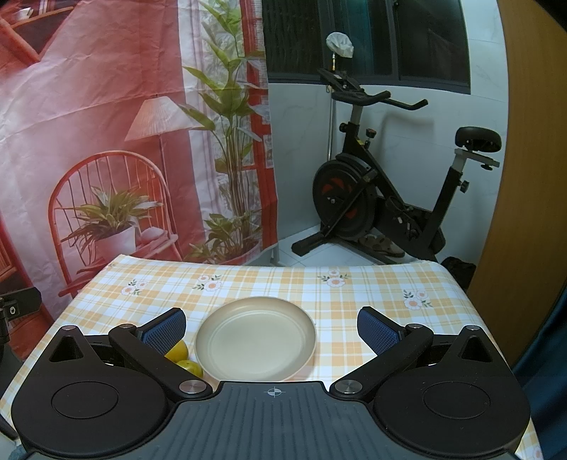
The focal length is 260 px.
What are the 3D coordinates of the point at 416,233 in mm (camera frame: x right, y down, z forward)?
(677, -68, 1103)

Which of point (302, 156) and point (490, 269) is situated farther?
point (302, 156)

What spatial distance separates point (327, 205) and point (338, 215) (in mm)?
101

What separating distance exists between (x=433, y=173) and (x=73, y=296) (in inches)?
65.84

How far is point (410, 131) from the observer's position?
120.1 centimetres

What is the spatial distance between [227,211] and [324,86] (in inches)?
44.23

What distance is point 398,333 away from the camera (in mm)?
91

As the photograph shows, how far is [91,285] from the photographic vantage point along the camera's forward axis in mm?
588

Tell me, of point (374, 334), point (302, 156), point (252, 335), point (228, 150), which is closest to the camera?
point (374, 334)

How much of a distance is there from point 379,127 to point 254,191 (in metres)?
0.896

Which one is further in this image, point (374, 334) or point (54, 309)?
point (54, 309)

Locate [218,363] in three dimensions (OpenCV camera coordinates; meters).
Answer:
(-0.084, 0.185, 0.389)

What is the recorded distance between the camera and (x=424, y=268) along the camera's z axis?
56.1 centimetres

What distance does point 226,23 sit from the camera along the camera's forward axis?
705mm

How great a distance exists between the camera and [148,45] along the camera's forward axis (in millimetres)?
564

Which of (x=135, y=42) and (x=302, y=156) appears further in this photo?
(x=302, y=156)

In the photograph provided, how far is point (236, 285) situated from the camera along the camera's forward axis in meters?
0.574

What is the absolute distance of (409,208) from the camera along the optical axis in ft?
3.295

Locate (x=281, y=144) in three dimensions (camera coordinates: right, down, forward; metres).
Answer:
(0.062, -0.608, 1.474)

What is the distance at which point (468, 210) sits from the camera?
107.3 cm

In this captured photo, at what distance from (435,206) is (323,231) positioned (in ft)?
2.582

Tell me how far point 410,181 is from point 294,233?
32.72 inches

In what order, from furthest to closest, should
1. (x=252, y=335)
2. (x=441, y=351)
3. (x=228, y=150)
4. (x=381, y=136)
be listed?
(x=381, y=136)
(x=228, y=150)
(x=252, y=335)
(x=441, y=351)
